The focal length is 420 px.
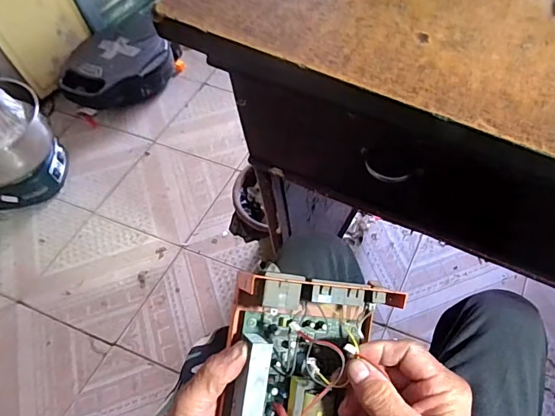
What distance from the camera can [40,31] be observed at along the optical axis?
158.8cm

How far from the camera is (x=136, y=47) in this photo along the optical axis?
1614 mm

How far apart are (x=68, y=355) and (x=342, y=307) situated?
962mm

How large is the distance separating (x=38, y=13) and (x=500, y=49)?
160.1 centimetres

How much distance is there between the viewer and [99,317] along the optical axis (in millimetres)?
1145

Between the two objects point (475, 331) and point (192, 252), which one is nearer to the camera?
point (475, 331)

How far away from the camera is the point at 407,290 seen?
1072mm

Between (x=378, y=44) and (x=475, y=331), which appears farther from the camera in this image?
(x=475, y=331)

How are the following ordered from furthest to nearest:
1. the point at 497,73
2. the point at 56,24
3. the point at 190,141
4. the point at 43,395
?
the point at 56,24, the point at 190,141, the point at 43,395, the point at 497,73

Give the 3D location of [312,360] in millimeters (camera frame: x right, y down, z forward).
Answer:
(28, 119, 317)

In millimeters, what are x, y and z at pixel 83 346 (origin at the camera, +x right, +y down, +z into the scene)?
(-466, 349, 1106)

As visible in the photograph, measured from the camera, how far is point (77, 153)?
1527 mm

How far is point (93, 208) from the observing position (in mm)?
1363

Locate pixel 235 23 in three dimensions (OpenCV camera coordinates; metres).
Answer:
(-0.028, -0.142, 0.369)

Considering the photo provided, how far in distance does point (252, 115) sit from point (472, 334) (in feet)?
1.23

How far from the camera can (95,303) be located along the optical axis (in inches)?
46.08

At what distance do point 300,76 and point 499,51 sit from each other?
6.84 inches

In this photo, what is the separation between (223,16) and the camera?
0.38m

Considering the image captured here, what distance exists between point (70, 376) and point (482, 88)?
1110 mm

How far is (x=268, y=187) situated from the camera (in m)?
0.61

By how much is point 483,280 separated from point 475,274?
0.089ft

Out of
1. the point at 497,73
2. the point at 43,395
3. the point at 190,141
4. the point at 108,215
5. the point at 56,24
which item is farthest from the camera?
the point at 56,24

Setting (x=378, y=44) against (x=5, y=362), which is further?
(x=5, y=362)
